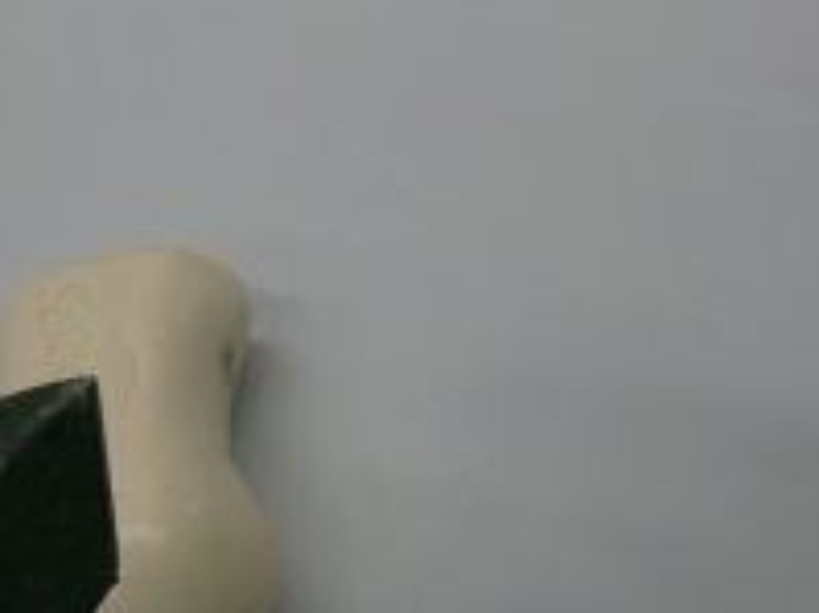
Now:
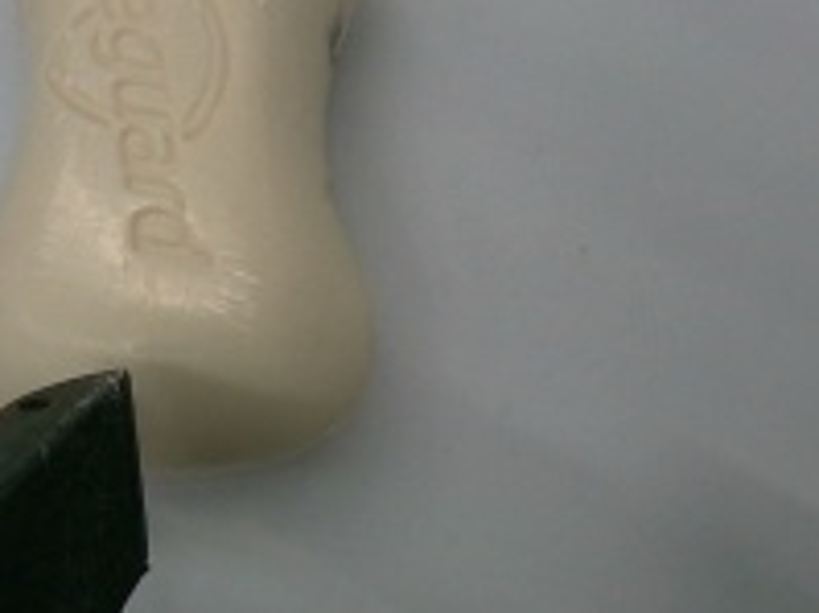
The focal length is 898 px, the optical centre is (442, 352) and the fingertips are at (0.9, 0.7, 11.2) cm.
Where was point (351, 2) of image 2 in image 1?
[242, 340]
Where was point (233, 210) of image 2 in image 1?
[144, 461]
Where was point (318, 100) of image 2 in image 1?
[218, 399]
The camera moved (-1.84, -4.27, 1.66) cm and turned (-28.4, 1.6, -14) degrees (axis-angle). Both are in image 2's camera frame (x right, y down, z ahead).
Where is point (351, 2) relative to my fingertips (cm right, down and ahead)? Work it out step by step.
In image 1: (242, 340)
Lens distortion: small
With the camera's turn undone = (242, 340) rotated by (28.4, -1.6, 14) degrees = (252, -211)
Shift in y = -211 − 2 = -213 px
Pixels from centre = -211 − 352 = -563 px
Depth = (focal length × move down − pixels from centre × move ahead) ÷ shift = (898 × (-4.27) − (-563) × 1.66) ÷ (-213) = (-3834.46 − (-934.58)) ÷ (-213) = -2899.88 ÷ (-213) = 13.6 cm
Right of the camera = (x − centre x) × depth ÷ focal length = (351 − 442) × 13.6 ÷ 898 = -1.4 cm
Down from the camera = (y − centre y) × depth ÷ focal length = (2 − 352) × 13.6 ÷ 898 = -5.3 cm
From the fingertips = (right, down, depth) − fingertips = (-1.4, -5.3, 13.6) − (0.9, 0.7, 11.2) = (-2.3, -6.0, 2.4) cm
Between the fingers? no
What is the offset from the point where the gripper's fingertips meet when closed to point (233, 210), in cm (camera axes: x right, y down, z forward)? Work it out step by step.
In image 1: (144, 461)
Lens distortion: small
With the camera's turn undone = (144, 461) rotated by (28.4, -1.6, 14) degrees = (127, -89)
Shift in y = -89 − 210 = -299 px
Pixels from centre = -89 − 352 = -441 px
Depth = (focal length × move down − pixels from centre × move ahead) ÷ shift = (898 × (-4.27) − (-441) × 1.66) ÷ (-299) = (-3834.46 − (-732.06)) ÷ (-299) = -3102.4 ÷ (-299) = 10.4 cm
Right of the camera = (x − centre x) × depth ÷ focal length = (233 − 442) × 10.4 ÷ 898 = -2.4 cm
Down from the camera = (y − centre y) × depth ÷ focal length = (210 − 352) × 10.4 ÷ 898 = -1.6 cm
From the fingertips = (right, down, depth) − fingertips = (-2.4, -1.6, 10.4) − (0.9, 0.7, 11.2) = (-3.3, -2.3, -0.8) cm
Between the fingers? no
